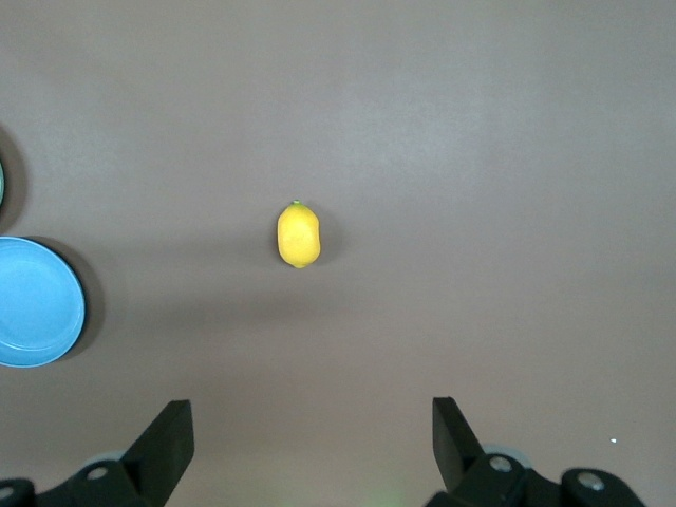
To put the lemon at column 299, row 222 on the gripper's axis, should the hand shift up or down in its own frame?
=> To aim directly at the lemon at column 299, row 222, the end effector must shift, in its own frame, up.
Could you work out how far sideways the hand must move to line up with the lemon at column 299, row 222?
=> Laterally, the lemon at column 299, row 222 lies away from the gripper tips by 0.040 metres left.
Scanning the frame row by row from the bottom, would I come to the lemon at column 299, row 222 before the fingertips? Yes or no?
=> No.
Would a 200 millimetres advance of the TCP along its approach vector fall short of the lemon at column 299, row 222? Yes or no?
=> Yes
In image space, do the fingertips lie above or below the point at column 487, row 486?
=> In the picture, the fingertips are above the point at column 487, row 486.
